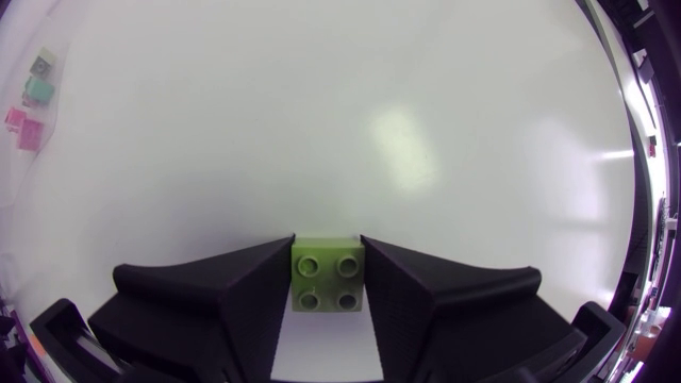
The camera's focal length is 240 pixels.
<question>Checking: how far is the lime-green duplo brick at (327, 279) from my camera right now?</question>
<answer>9.9 cm</answer>
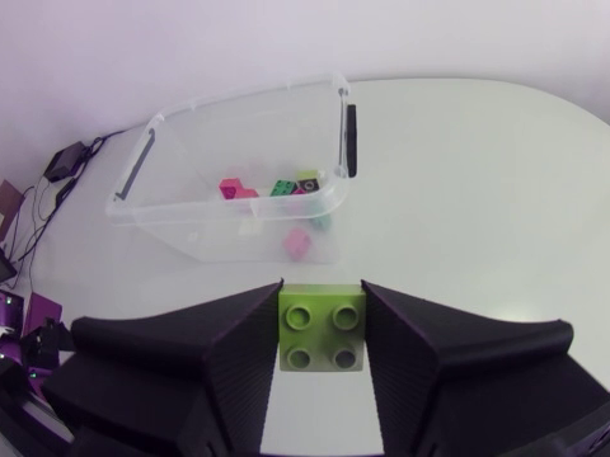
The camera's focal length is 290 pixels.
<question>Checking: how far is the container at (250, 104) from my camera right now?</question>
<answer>34.5 cm</answer>
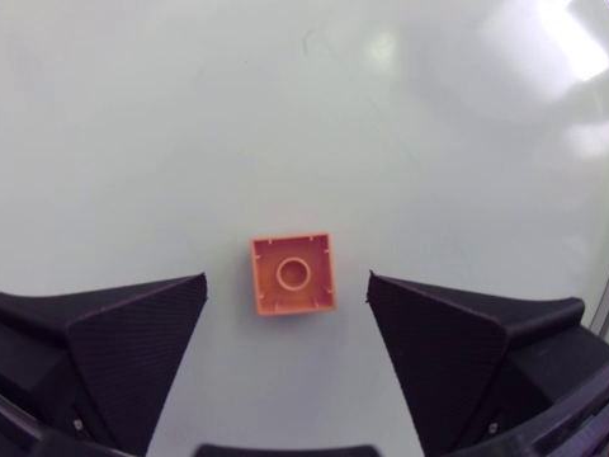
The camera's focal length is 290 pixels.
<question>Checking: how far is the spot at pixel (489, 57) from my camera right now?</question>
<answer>14.5 cm</answer>
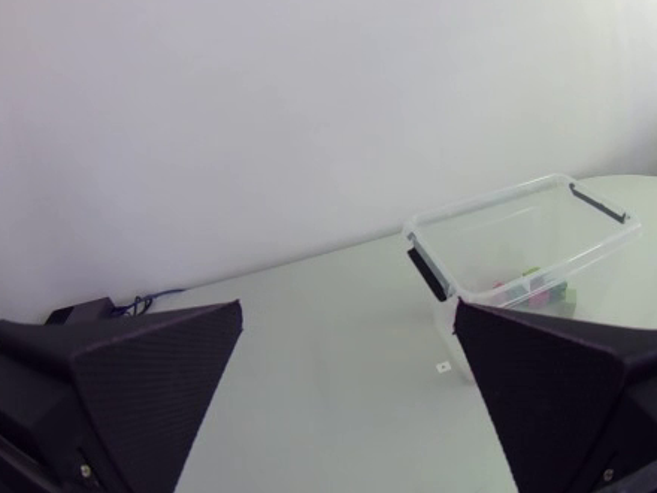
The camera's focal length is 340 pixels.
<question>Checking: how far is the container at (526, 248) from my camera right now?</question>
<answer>47.9 cm</answer>
